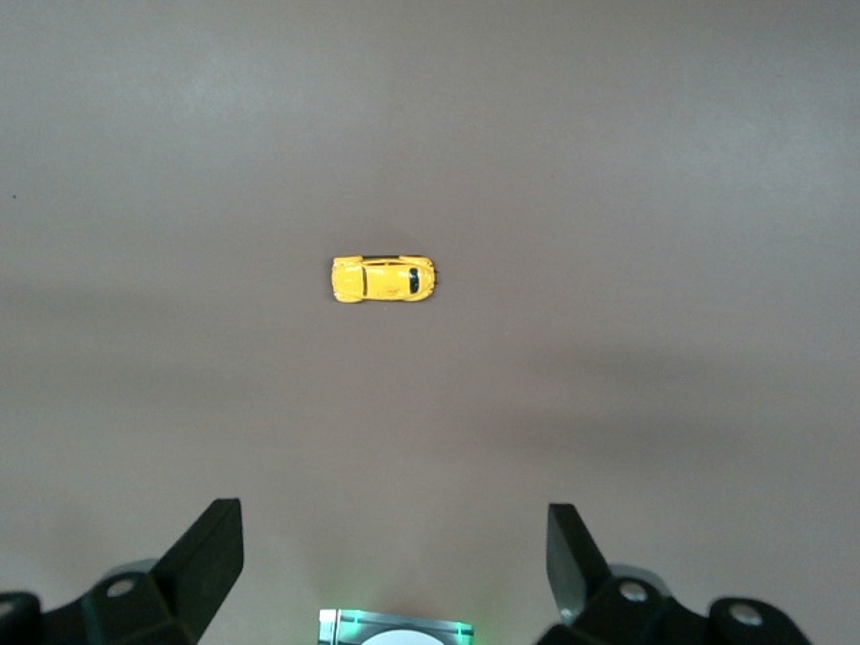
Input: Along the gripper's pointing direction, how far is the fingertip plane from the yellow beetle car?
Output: Approximately 36.5 centimetres
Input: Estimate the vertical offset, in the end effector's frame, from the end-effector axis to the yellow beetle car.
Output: 6.4 centimetres up
